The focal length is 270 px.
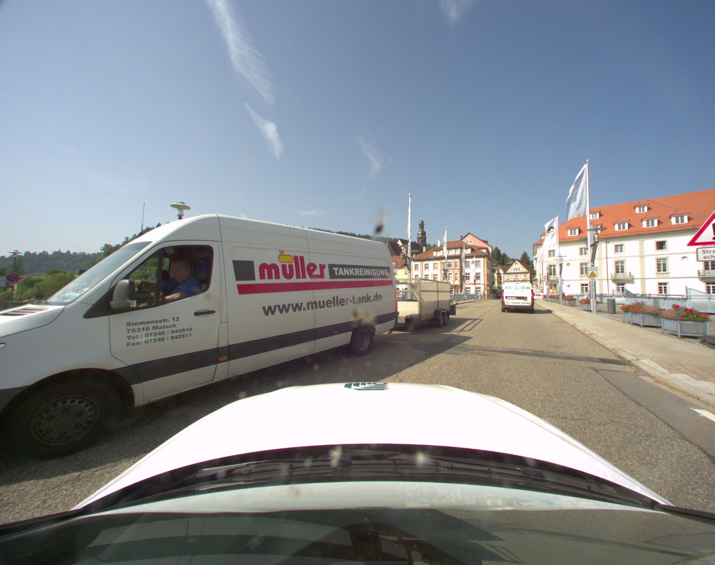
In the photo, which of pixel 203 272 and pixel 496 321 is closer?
pixel 203 272

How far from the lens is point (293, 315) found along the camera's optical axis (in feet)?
14.6

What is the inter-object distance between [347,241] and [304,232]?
115 cm

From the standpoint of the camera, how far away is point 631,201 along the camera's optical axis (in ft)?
158

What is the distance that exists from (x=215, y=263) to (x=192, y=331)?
105 cm

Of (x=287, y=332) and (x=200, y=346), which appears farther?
(x=287, y=332)

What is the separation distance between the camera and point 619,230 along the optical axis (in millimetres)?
44497

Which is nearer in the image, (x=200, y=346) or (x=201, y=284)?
(x=200, y=346)

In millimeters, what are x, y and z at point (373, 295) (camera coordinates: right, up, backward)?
(262, -330, -6248)

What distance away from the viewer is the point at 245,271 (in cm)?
387

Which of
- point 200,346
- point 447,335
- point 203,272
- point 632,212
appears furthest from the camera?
point 632,212

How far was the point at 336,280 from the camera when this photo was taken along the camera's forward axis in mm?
5312

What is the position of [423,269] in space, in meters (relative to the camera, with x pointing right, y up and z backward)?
(16.70, 3.00, -72.80)

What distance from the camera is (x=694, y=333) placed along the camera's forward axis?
22.7ft

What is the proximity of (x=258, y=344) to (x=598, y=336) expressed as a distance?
8.72 metres

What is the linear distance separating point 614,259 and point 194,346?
196ft

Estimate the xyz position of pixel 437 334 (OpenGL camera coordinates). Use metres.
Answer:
(2.31, -1.64, -8.29)

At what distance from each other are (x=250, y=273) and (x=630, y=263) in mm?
59196

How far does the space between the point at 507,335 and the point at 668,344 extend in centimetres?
326

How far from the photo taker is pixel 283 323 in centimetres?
428

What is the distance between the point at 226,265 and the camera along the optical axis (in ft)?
12.1

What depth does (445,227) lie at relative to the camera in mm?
31112

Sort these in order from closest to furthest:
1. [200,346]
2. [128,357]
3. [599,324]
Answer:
[128,357] → [200,346] → [599,324]
